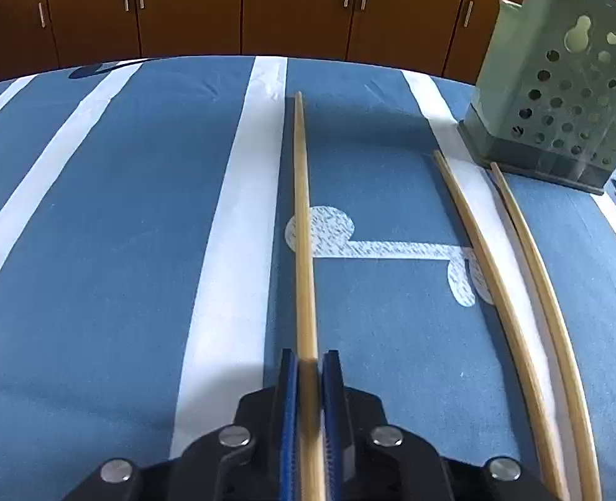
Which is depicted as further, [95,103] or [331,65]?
[331,65]

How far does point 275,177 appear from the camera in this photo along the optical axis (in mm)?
192

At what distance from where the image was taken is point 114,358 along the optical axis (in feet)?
0.390

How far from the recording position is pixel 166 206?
172mm

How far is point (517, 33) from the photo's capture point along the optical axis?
0.552 ft

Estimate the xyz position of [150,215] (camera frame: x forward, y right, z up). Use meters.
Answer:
(0.167, -0.073, 0.017)

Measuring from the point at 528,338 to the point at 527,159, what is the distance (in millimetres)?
135

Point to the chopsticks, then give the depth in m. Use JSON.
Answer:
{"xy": [305, 263], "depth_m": 0.150}

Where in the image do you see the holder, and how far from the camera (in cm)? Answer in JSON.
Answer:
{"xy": [569, 104], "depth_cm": 18.2}

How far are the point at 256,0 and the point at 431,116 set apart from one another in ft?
3.625

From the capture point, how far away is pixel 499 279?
0.156 m

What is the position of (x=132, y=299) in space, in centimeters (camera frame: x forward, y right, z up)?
(13.6, -6.8, -1.8)

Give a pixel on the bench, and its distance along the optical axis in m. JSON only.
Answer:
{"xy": [63, 269], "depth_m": 0.141}

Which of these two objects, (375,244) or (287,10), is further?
(287,10)

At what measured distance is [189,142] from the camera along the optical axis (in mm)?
207

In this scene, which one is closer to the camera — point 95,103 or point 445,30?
point 95,103

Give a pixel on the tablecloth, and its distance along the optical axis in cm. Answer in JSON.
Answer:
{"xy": [63, 300], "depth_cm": 13.1}

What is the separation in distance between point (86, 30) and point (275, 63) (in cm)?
125.6

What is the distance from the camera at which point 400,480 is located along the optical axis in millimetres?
62

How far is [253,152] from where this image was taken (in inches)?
8.08

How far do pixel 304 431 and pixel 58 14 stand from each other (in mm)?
1552
